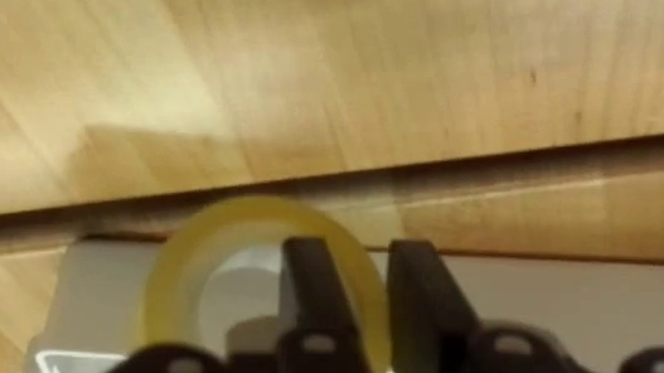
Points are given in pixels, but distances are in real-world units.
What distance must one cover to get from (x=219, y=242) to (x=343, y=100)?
0.062m

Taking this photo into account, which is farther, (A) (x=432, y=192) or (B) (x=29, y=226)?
(B) (x=29, y=226)

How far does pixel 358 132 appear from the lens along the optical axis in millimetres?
232

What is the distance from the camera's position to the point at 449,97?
221mm

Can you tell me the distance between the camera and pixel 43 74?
0.704 feet

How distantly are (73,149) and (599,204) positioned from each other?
139 mm

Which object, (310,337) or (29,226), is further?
(29,226)

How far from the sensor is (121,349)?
0.823ft

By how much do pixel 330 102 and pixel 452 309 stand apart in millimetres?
90

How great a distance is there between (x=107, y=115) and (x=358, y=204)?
0.075 meters

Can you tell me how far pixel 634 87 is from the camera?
0.217 metres

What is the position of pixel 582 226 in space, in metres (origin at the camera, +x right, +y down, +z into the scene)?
(0.067, 0.011, 0.264)

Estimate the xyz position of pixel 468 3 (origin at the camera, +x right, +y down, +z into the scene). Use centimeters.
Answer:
(2.7, -3.8, 19.7)

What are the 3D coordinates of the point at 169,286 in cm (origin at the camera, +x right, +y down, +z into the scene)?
(-3.0, 1.9, 17.0)

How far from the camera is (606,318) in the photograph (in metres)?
0.265

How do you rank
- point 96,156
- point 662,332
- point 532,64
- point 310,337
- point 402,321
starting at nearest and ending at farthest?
point 310,337
point 402,321
point 532,64
point 96,156
point 662,332

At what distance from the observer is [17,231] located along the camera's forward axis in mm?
282

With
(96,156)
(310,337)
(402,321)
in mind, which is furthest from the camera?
(96,156)

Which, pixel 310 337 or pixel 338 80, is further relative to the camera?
pixel 338 80

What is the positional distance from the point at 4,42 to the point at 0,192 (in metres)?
0.065

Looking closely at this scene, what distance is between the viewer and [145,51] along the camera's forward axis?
0.208m

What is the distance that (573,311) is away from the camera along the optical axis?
266 mm
